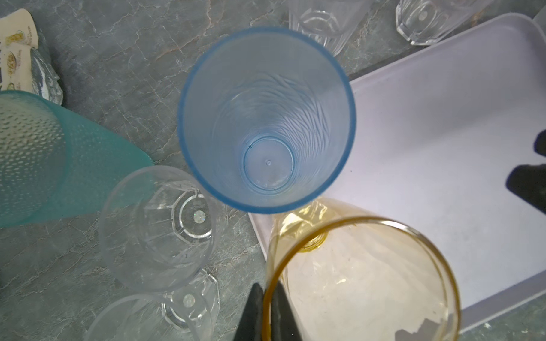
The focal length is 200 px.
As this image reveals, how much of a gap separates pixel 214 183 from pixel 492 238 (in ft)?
1.013

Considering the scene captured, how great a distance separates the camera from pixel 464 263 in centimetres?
22.5

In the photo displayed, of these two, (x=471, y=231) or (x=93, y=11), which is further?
(x=93, y=11)

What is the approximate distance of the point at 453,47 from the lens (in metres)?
0.248

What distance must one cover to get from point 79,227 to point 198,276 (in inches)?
5.92

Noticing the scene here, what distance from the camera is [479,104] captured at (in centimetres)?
24.2

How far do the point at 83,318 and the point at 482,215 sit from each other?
1.506 ft

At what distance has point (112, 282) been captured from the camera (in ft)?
0.724

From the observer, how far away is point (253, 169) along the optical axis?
231 mm

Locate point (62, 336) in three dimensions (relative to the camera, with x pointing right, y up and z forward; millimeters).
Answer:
(-235, -174, 214)

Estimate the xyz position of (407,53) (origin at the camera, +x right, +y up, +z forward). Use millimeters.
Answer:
(162, 132, 251)

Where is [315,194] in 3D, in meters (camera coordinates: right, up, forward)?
(0.019, -0.010, 0.091)

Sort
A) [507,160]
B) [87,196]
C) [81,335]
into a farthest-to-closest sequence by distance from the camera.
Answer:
[507,160], [81,335], [87,196]

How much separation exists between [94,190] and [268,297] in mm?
150

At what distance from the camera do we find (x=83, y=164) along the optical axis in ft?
0.431

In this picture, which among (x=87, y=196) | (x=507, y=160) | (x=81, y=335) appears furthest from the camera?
(x=507, y=160)

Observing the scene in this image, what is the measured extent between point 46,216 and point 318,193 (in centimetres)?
17.3

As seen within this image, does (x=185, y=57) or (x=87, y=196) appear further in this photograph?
(x=185, y=57)

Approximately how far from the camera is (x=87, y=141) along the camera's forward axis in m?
0.137

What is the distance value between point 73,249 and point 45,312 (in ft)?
0.229

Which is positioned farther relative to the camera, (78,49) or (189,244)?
(78,49)

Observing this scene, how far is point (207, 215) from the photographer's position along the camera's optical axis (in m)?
0.228

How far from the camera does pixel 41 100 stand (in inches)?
4.90
